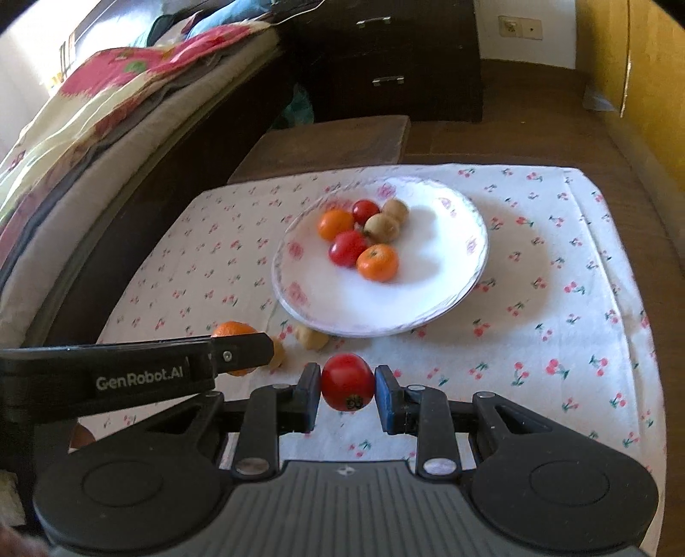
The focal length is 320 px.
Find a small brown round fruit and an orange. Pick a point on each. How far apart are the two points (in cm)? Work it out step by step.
Small brown round fruit: at (381, 227), depth ≈ 28.1 cm
Orange: at (379, 264), depth ≈ 25.7 cm
Offset across the image ≈ 3.6 cm
Depth offset = 28.1 − 25.7 = 2.4 cm
Total distance = √(offset across the image² + depth offset²) = √(3.6² + 2.4²) = 4.3 cm
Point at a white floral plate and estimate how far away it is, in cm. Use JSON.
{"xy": [441, 246], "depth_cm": 27.5}
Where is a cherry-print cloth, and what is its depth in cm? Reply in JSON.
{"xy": [552, 331], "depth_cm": 20.5}
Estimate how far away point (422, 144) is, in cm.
82.6
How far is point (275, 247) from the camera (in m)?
0.35
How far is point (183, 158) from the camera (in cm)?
49.5
